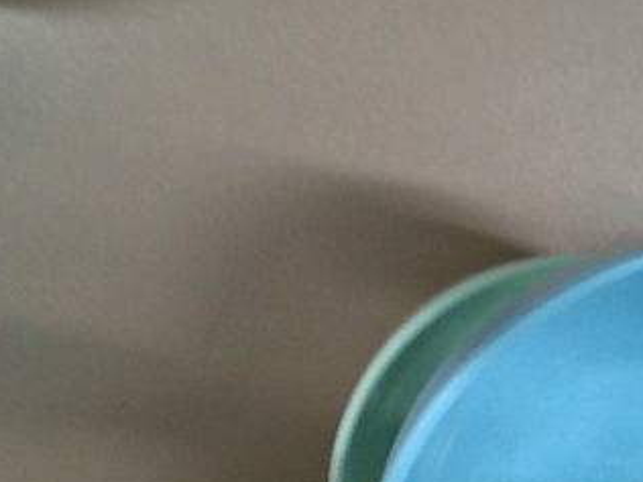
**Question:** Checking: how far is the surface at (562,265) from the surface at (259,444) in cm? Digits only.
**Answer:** 11.7

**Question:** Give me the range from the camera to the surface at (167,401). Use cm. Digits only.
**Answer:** 26.2

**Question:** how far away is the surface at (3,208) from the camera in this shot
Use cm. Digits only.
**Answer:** 25.3

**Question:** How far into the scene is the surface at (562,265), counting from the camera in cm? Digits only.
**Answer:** 22.0

